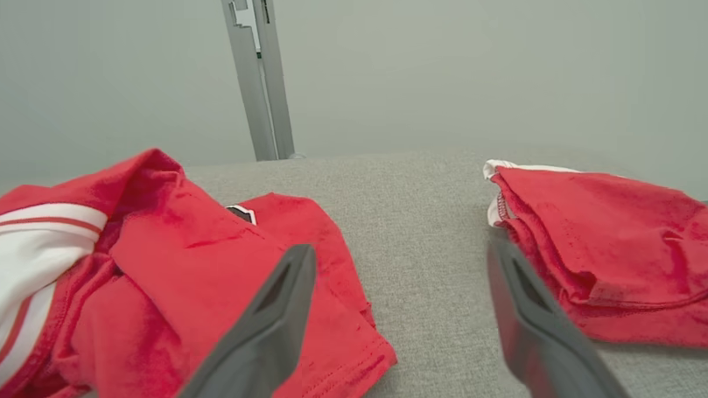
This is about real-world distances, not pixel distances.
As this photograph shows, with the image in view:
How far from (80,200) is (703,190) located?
116.0 centimetres

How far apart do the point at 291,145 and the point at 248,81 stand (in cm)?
13.7

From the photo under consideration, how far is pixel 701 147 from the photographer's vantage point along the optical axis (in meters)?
0.862

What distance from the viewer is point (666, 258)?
0.800ft

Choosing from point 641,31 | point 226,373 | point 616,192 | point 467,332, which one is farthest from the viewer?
point 641,31

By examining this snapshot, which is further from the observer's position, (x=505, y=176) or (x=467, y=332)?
(x=505, y=176)

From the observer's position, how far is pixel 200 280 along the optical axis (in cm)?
22.5

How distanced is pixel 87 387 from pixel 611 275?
0.273 m

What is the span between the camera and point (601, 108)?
2.675 feet

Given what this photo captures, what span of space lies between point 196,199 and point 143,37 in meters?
0.555

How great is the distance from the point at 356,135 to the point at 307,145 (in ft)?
0.313

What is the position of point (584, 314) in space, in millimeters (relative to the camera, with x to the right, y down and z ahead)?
(130, 65, 231)

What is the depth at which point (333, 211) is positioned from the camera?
37.3 cm

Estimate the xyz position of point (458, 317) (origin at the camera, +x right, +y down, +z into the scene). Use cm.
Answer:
(6.4, 7.3, 25.7)

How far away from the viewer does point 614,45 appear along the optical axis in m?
0.759

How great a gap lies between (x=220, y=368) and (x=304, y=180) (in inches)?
14.41

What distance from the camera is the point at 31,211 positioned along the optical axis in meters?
0.240

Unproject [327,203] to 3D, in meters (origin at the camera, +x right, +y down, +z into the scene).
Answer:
(-0.023, 0.004, 0.385)

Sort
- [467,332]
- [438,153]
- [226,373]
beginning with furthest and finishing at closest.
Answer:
[438,153] > [467,332] > [226,373]

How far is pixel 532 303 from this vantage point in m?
0.082

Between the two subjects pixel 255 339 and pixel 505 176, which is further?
pixel 505 176

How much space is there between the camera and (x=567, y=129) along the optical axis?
32.87 inches

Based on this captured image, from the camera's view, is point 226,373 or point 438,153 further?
point 438,153
